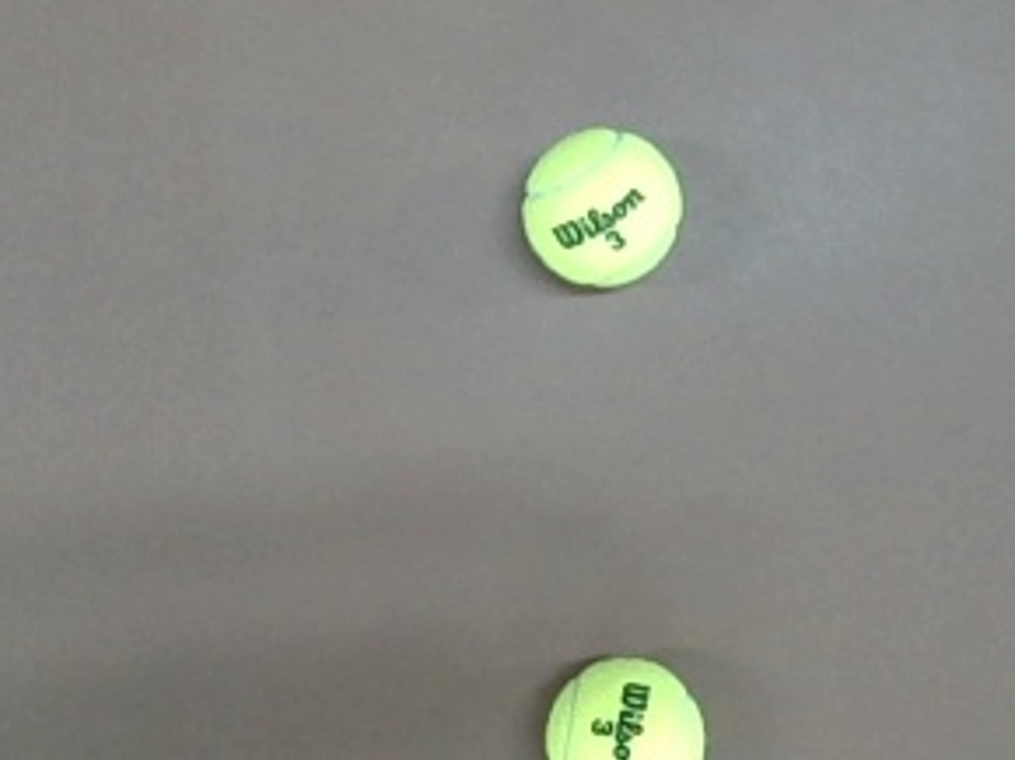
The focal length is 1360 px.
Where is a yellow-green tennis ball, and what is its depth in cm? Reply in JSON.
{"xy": [624, 740], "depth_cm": 56.2}
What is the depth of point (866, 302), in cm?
62.2
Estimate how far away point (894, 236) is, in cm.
62.2
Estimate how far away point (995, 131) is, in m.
0.621
